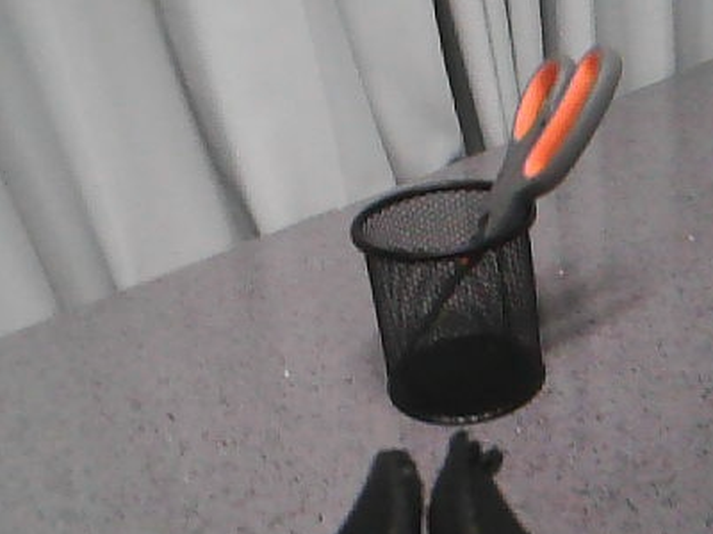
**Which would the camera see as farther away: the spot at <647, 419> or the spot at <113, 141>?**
spot at <113, 141>

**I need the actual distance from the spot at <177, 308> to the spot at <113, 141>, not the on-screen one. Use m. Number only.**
0.119

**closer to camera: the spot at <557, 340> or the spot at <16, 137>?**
spot at <557, 340>

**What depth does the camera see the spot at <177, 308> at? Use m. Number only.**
0.597

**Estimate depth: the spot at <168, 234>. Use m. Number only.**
0.647

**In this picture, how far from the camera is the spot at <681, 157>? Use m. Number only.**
0.687

